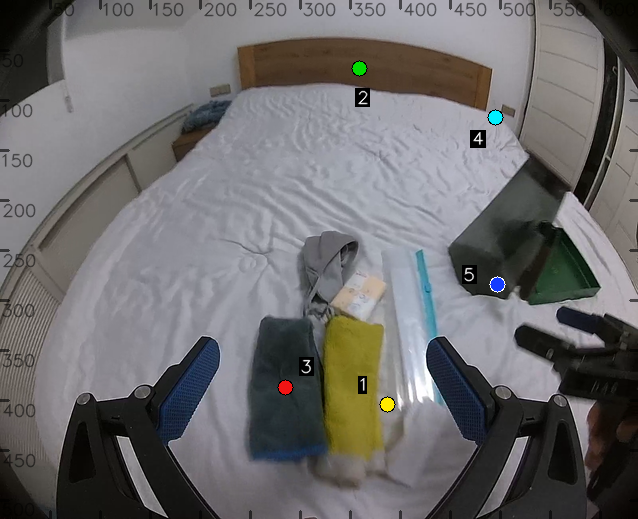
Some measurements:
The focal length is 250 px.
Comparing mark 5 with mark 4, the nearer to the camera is mark 5.
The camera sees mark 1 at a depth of 24 cm.
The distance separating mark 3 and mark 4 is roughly 173 cm.
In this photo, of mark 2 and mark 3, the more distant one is mark 2.
